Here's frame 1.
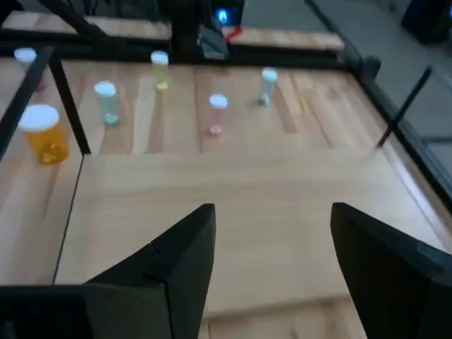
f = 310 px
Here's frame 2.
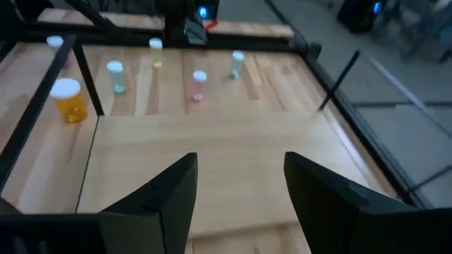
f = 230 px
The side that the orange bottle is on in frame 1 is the left.
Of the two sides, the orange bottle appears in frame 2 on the left.
